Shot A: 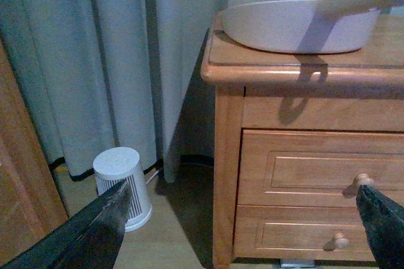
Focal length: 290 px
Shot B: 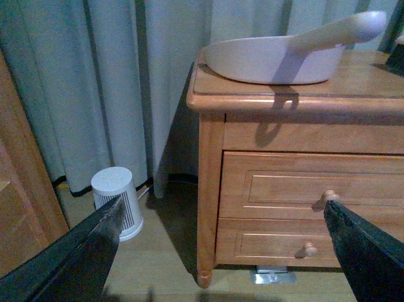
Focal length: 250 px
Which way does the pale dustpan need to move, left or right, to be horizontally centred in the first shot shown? left
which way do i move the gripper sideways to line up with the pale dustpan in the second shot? right
